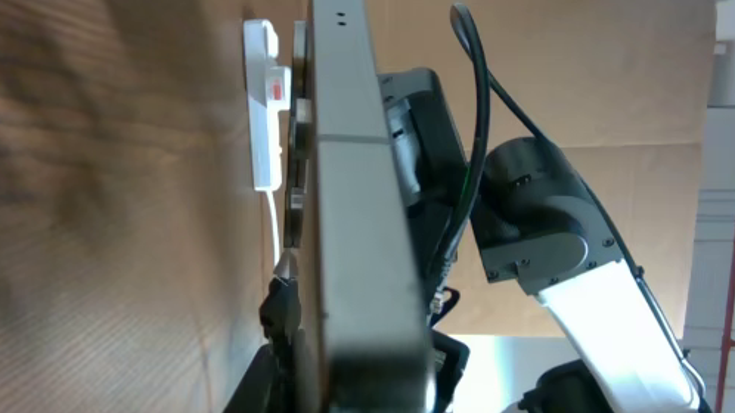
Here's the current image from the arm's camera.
**Is the surface at column 146, row 264 nearer to the camera than the surface at column 419, row 230, or the other way round?**
The surface at column 419, row 230.

**What's the camera's distance to the surface at column 204, row 195?**
431 millimetres.

**The surface at column 605, row 65 closer than 400 millimetres to the lens? Yes or no?**
No.

**distance from the surface at column 605, row 65 to the surface at column 186, row 297?**
882 millimetres.

**depth from camera for the surface at column 611, row 357**
335 millimetres.

